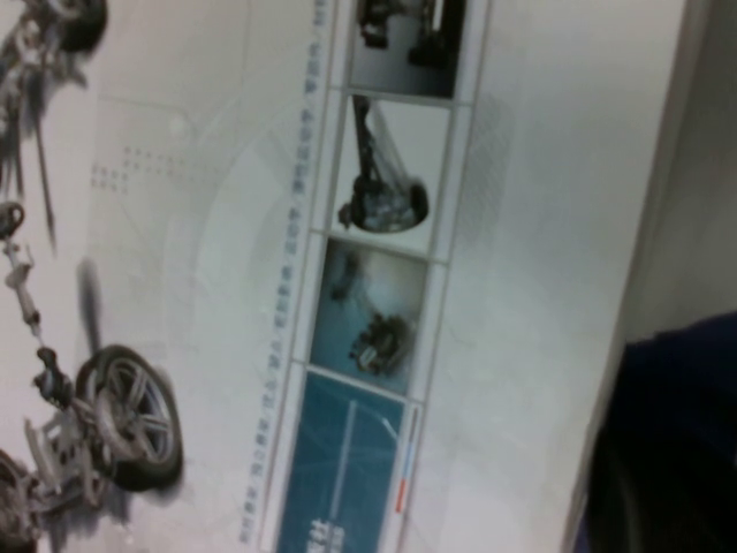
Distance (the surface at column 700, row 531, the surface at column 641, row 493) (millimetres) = 10
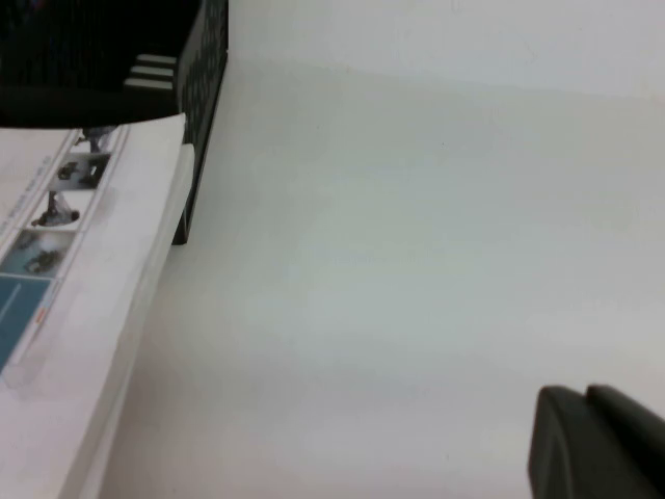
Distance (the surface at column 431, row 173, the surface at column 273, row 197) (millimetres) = 125
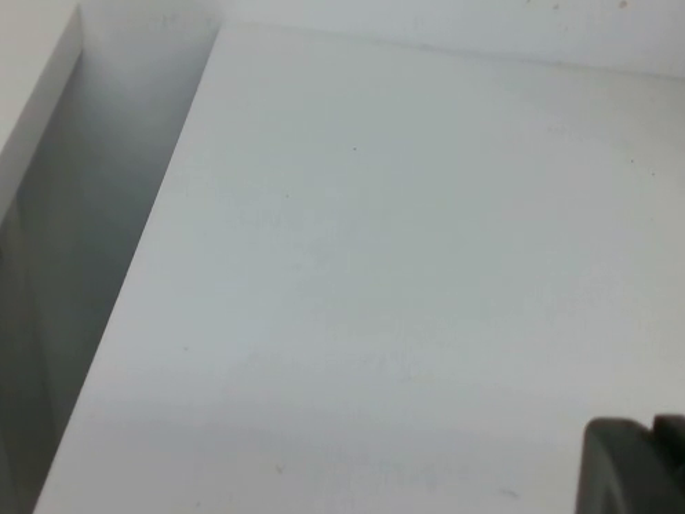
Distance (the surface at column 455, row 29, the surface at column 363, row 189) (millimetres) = 188
